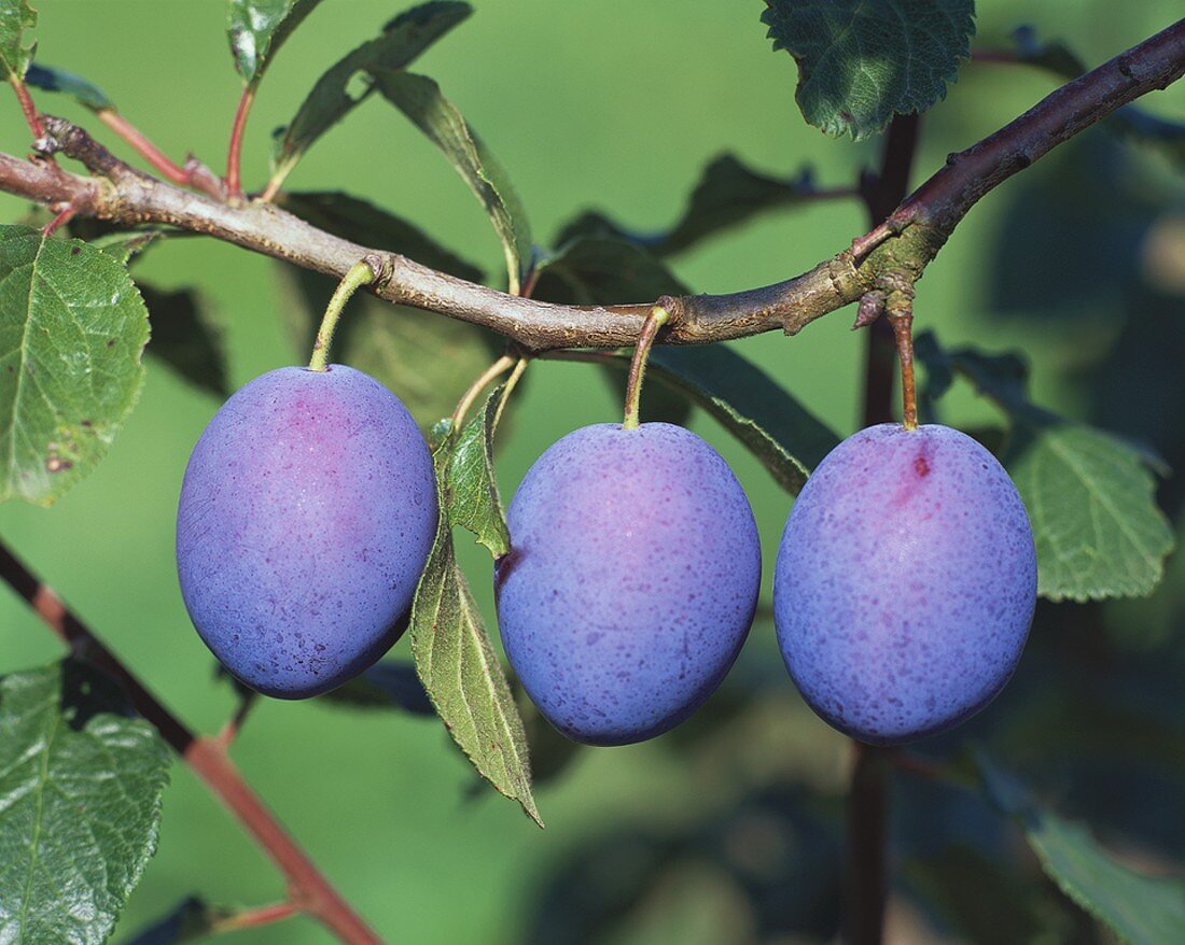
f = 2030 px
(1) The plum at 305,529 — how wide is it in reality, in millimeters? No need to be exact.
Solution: 34 millimeters
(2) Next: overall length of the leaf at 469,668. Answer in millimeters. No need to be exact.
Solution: 53 millimeters
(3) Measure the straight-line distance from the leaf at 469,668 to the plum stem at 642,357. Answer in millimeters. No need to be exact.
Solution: 50 millimeters
